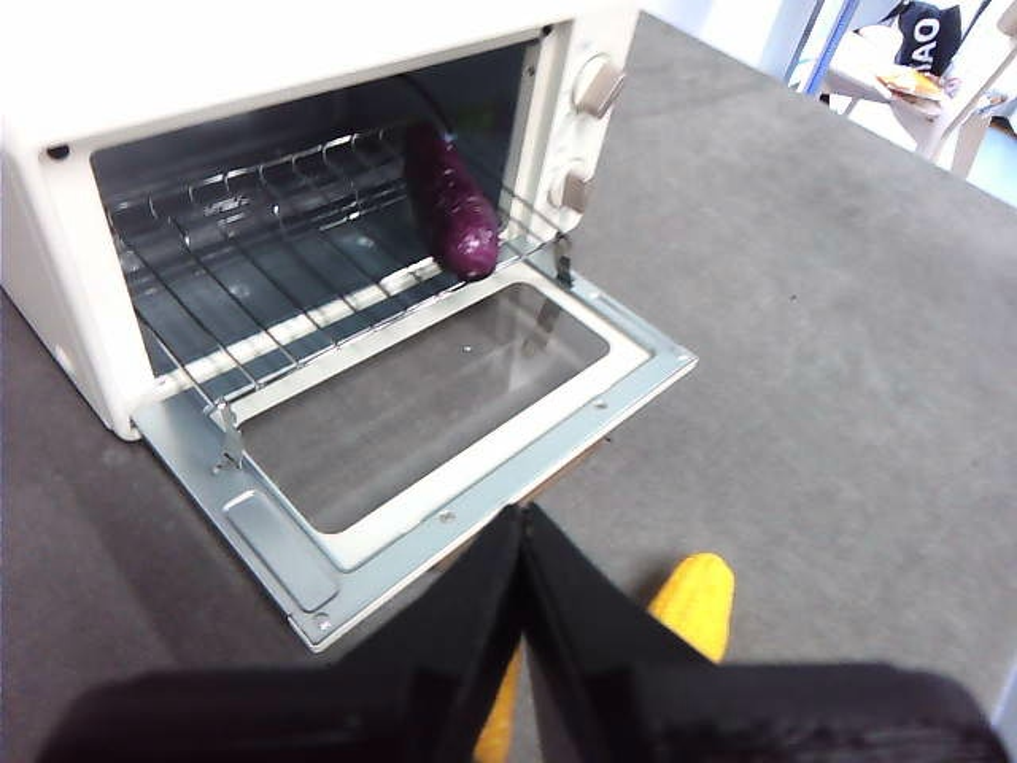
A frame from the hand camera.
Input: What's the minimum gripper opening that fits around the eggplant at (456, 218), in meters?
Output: About 0.042 m.
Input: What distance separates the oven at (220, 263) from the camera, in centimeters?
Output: About 48.3 cm.
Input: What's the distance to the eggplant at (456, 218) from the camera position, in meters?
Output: About 0.403 m.
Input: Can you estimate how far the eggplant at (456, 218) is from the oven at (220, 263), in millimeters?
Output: About 184 mm.
